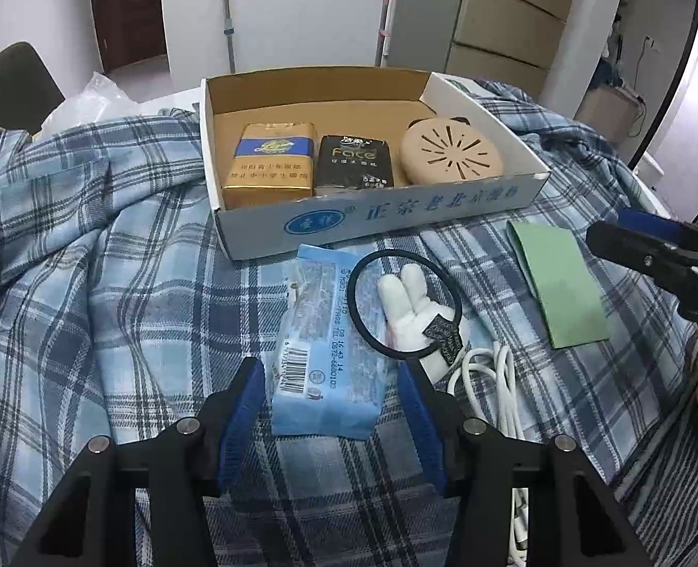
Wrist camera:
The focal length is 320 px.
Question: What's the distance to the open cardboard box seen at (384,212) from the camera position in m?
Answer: 0.169

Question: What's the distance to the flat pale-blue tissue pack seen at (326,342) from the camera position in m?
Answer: 0.120

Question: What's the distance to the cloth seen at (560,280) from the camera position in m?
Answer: 0.183

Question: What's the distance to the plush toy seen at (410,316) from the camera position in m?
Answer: 0.133

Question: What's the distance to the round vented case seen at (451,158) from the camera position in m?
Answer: 0.211

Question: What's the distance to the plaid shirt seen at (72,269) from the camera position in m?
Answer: 0.127

